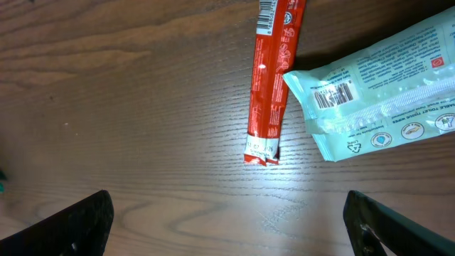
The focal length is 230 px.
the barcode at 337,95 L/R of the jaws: Right
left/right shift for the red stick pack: Right by 3.7 centimetres
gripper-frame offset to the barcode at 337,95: Right by 7.5 centimetres, up by 2.6 centimetres, forward by 7.9 centimetres
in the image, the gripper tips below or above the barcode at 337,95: Below
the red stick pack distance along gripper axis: 10.1 centimetres
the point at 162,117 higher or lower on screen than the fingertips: Higher
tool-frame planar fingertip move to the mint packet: Right by 9.9 centimetres, up by 2.6 centimetres
